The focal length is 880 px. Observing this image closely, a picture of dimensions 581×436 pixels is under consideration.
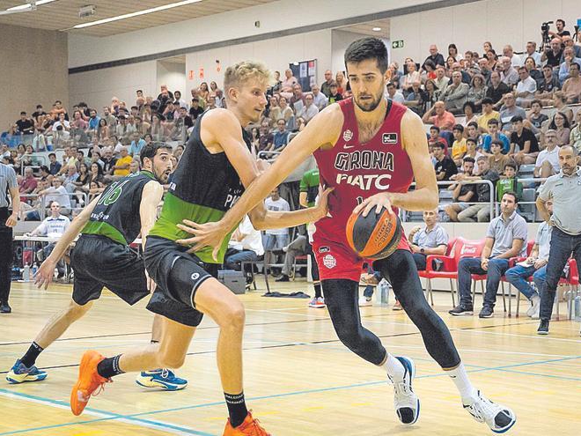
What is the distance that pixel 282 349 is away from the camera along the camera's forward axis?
7564 mm

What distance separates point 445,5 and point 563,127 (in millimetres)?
9192

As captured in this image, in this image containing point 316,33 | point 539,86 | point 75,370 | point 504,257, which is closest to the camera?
point 75,370

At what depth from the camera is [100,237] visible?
576 cm

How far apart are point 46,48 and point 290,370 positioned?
28.6 meters

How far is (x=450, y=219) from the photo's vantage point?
46.3 ft

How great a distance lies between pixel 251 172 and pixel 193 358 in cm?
329

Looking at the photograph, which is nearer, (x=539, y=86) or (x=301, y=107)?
(x=539, y=86)

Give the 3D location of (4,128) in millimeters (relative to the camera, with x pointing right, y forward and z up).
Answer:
(-10244, 31889, 3222)

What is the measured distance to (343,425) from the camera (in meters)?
4.49

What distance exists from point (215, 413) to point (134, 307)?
23.5 feet

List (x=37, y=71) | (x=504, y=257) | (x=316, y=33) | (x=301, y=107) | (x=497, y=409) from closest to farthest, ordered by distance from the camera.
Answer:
(x=497, y=409), (x=504, y=257), (x=301, y=107), (x=316, y=33), (x=37, y=71)

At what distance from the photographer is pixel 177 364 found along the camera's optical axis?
14.2ft

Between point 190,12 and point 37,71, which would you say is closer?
point 190,12

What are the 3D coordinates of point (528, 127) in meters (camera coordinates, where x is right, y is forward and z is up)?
(3.95, 14.51, 1.51)

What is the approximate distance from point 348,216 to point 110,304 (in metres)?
8.51

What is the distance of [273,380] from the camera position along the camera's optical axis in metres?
5.92

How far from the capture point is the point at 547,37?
18.8 metres

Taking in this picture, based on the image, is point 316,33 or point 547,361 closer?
point 547,361

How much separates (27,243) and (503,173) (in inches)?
394

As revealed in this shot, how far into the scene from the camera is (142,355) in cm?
458

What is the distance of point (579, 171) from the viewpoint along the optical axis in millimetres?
8763

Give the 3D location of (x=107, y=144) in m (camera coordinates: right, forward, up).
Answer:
(-4.93, 23.90, 1.97)
